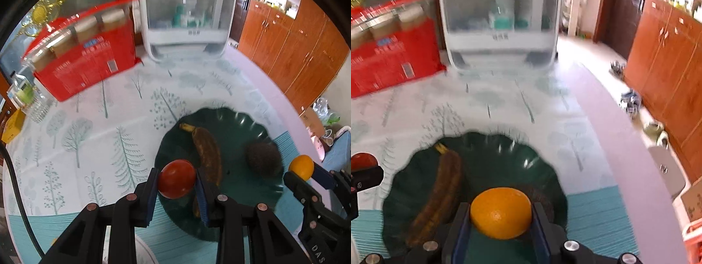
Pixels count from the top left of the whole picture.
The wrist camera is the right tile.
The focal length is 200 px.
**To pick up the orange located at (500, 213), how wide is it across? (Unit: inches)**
approx. 1.4 in

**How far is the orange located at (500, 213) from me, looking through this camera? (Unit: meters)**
approx. 0.104 m

